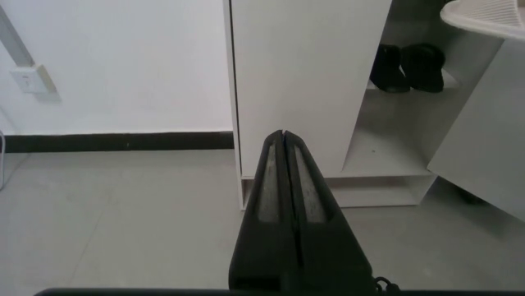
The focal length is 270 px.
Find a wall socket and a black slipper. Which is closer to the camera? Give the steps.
Wall socket: at (31, 77), depth ≈ 72.5 cm
Black slipper: at (422, 56), depth ≈ 62.9 cm
Comparison: 62.9 < 72.5
Answer: black slipper
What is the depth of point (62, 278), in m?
0.62
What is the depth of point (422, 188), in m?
0.73
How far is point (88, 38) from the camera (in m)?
0.69
